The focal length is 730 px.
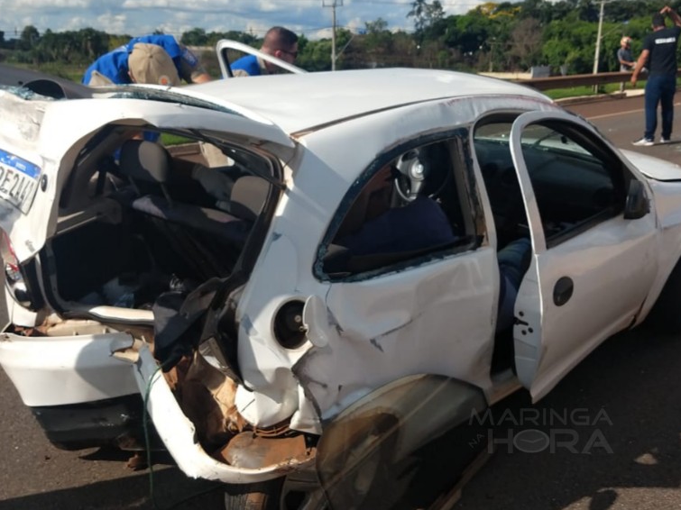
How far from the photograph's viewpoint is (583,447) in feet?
10.8

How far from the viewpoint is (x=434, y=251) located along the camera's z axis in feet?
9.10

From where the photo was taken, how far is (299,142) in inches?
96.4

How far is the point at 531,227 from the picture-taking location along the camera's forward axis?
307cm

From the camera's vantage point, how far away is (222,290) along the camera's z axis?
7.71ft

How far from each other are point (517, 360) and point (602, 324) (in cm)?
76

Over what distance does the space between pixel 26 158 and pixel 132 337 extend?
0.68 m

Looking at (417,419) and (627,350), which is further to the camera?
(627,350)

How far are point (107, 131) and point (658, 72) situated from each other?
10382 mm

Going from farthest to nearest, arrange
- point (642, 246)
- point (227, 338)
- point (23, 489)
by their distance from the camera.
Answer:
point (642, 246), point (23, 489), point (227, 338)

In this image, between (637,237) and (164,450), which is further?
(637,237)

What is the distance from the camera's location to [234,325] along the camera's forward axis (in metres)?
2.28

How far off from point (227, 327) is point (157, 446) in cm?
63

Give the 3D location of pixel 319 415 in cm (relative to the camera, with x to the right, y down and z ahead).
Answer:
(-7, 52, 235)

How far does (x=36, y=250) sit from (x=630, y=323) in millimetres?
3012

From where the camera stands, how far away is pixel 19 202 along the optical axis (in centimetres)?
233

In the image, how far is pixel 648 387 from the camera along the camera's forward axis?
379cm

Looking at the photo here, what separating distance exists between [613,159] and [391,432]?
2043 millimetres

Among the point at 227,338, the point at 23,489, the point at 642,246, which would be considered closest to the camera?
the point at 227,338

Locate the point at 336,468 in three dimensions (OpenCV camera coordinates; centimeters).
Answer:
(-1, 67, 228)

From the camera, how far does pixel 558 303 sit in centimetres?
310

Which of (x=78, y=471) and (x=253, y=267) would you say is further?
(x=78, y=471)

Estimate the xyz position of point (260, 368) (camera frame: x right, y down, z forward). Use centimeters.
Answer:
(-25, 35, 227)
